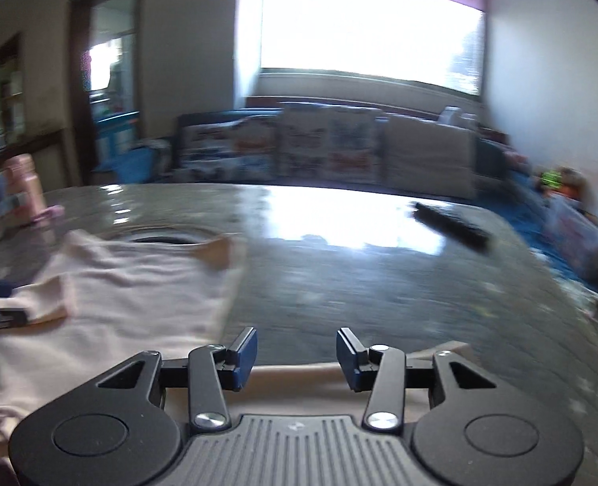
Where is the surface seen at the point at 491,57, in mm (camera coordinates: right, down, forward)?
(1745, -1736, 1860)

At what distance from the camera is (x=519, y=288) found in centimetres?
30.6

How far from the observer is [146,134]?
195.9cm

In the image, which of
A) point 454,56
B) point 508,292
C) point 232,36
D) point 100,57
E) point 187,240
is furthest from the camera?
point 100,57

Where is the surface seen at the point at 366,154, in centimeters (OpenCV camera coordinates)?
(39.5, -52.5, 165.4)

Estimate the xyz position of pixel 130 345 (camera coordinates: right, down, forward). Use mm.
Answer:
(-149, 88, 218)

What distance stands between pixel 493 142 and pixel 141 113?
264.8cm

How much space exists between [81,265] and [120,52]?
4.400 meters

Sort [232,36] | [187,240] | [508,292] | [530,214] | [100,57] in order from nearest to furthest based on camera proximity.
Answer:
[508,292]
[187,240]
[530,214]
[232,36]
[100,57]

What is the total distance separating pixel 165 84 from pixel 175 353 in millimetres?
2188

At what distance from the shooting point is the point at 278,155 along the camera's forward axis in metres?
1.714

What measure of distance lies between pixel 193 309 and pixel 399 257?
0.820 ft

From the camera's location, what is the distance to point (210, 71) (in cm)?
173.2

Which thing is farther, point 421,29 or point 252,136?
point 421,29

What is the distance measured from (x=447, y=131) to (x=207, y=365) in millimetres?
1916

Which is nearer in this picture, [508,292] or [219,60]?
[508,292]

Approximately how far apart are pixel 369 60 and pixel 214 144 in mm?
1640

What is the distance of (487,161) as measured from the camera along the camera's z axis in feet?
5.315

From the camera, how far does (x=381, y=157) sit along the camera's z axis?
1.689m

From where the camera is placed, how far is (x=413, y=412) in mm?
159

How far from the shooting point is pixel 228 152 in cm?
168.3

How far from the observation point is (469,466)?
0.035 m

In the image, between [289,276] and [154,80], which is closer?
[289,276]
